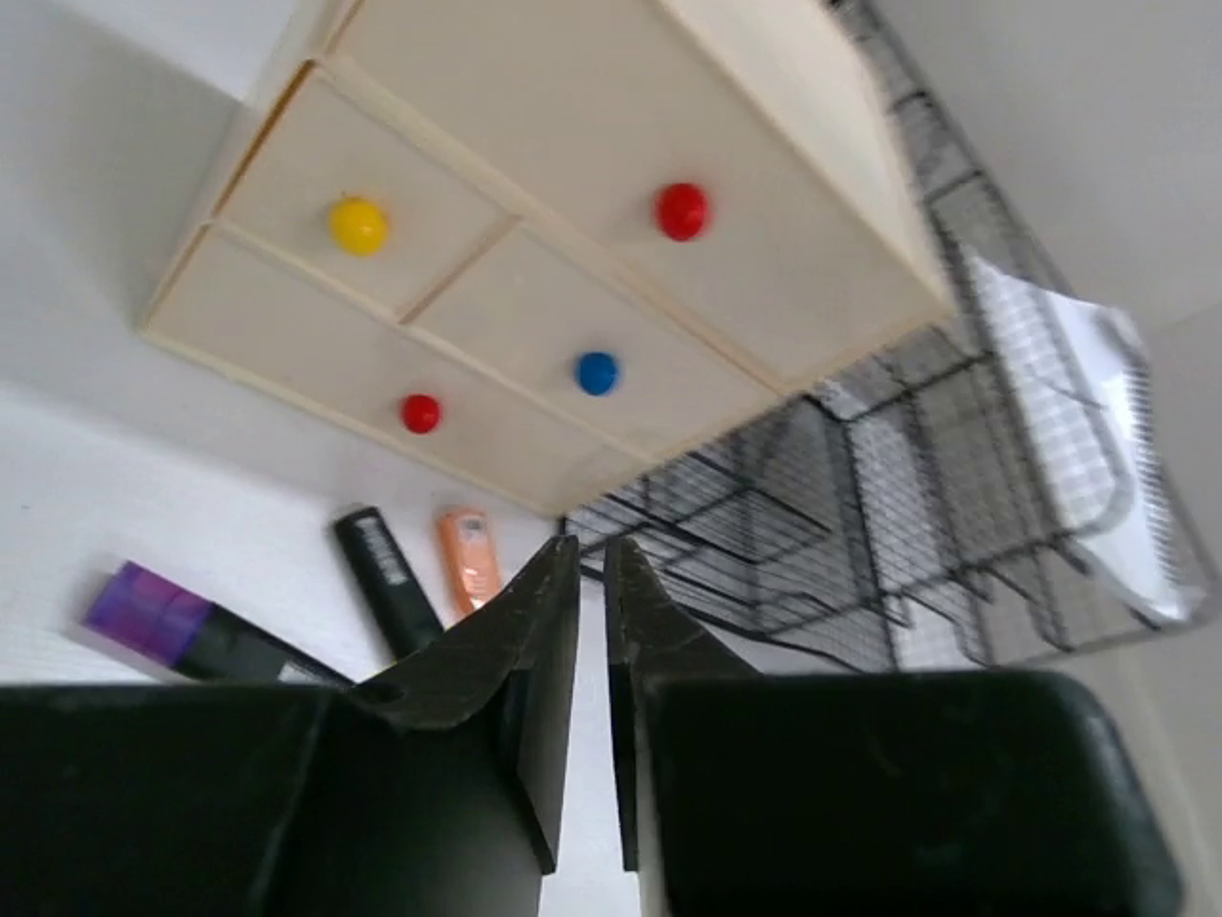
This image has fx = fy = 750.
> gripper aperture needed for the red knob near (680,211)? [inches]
0.7
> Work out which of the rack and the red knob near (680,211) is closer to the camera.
red knob
